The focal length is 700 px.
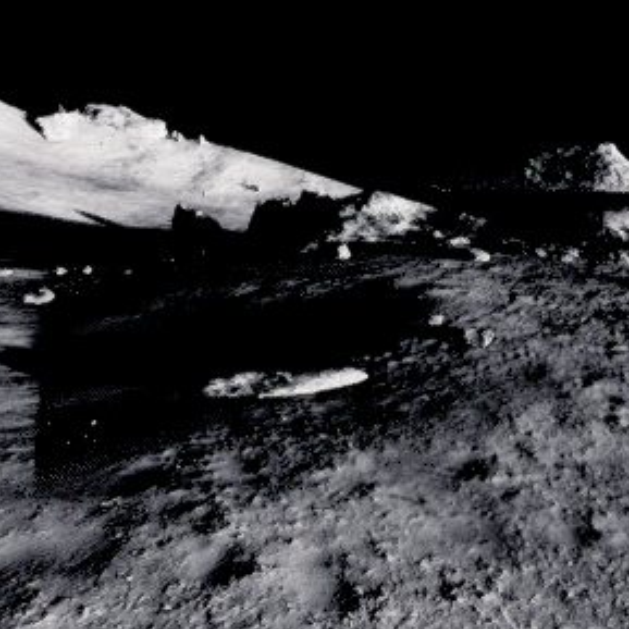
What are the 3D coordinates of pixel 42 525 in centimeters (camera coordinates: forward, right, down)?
(701, -239, 191)

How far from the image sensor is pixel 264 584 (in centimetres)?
645

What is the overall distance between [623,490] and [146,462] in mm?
6295

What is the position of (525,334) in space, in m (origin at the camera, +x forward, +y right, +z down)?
(17.16, 5.47, 0.51)

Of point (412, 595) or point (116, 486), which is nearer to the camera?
point (412, 595)

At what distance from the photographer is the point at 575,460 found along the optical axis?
10.2 metres

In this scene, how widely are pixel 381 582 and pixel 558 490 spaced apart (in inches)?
142

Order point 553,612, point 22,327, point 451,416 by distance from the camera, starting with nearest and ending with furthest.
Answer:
1. point 553,612
2. point 451,416
3. point 22,327

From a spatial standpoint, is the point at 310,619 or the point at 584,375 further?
the point at 584,375

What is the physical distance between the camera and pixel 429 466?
950cm

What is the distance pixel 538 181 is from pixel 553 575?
42911 mm

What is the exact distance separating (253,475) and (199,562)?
2.04 metres

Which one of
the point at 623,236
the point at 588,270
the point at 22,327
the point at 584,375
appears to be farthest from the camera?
the point at 623,236

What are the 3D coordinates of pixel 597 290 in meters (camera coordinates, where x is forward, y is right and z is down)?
(23.31, 10.10, -0.82)

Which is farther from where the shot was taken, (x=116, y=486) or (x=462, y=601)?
(x=116, y=486)

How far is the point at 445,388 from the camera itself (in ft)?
42.9

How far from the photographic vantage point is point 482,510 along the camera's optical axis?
27.5 ft

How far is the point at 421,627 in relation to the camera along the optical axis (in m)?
6.04

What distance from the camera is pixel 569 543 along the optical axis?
7.75 metres

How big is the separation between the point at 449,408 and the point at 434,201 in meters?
32.9

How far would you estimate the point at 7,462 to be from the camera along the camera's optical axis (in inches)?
338

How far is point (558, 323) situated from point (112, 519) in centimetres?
1450

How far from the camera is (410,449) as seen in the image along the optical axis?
10094 millimetres
